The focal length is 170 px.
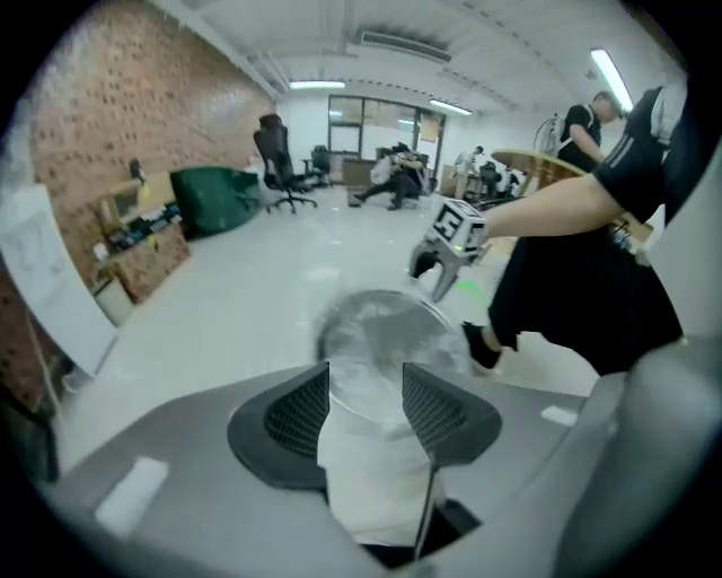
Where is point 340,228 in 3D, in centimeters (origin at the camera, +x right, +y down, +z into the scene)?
(-22.2, -51.3, 151.5)

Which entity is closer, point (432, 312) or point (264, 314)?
point (432, 312)

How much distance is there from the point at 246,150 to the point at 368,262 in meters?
3.15

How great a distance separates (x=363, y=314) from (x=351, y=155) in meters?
4.68

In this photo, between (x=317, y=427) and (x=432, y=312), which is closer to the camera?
(x=317, y=427)

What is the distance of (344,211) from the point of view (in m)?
2.03

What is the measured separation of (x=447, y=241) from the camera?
10.57 inches

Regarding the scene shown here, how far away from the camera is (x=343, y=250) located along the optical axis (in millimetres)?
1168

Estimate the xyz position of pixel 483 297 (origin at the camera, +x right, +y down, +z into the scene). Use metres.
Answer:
(0.660, 0.073, 0.833)

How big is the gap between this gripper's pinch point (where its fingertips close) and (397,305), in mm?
250

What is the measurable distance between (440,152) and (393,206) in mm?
3131

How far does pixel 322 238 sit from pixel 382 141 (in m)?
4.03

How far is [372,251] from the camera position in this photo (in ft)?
3.87

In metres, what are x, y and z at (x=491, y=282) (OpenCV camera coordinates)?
(0.823, -0.010, 0.958)

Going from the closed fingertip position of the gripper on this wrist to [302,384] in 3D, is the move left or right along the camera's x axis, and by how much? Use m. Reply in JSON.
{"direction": "left", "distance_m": 0.040}

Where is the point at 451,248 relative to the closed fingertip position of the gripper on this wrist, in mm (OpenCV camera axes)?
(138, -113, 154)

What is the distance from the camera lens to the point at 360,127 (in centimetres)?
326.6

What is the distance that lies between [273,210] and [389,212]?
1546 mm

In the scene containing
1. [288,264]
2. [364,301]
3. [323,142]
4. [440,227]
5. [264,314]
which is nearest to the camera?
[440,227]

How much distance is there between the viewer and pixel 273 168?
1559 mm

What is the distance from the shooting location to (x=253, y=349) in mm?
523

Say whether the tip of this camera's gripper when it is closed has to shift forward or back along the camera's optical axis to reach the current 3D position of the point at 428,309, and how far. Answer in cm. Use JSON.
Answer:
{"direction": "forward", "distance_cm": 21.9}

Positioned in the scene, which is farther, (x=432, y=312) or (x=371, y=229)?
(x=371, y=229)

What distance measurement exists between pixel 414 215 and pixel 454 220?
217.0 cm

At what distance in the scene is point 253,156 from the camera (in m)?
2.32

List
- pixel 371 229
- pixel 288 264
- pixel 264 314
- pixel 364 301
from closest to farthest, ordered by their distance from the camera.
pixel 364 301 → pixel 264 314 → pixel 288 264 → pixel 371 229

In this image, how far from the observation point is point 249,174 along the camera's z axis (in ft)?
4.97
